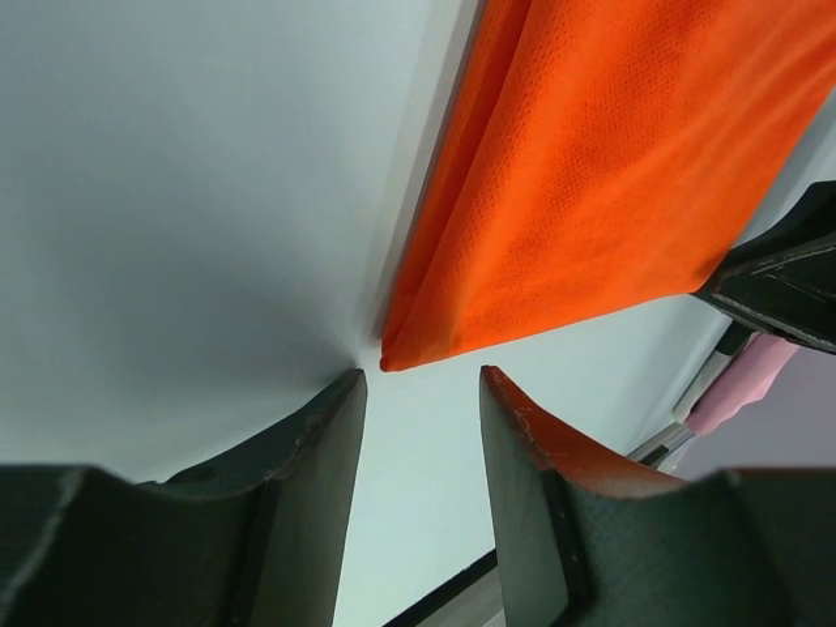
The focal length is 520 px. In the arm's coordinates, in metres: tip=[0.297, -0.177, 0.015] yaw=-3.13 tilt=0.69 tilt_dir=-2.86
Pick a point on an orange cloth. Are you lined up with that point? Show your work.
Orange cloth: pixel (622, 133)
Spot straight below the gripper: (401, 357)
Offset right in the picture: about 0.083 m
Offset up in the picture: about 0.049 m
Picture right, in the arm's axes = (cos(yaw), sin(yaw)) = (cos(-3.13), sin(-3.13)) = (-1.000, -0.012)
Picture up, in the arm's axes = (-sin(yaw), cos(yaw)) = (0.012, -1.000)
Move = offset right * picture right + offset up * picture up = 0.083 * (-1.000, -0.012) + 0.049 * (0.012, -1.000) = (-0.082, -0.050) m
Target = tip + move = (0.297, -0.177) + (-0.082, -0.050) = (0.215, -0.227) m
Length of the move = sqrt((-0.082)^2 + (-0.050)^2) = 0.096 m
Lined up (within 0.02 m)? 0.096 >= 0.02, so no
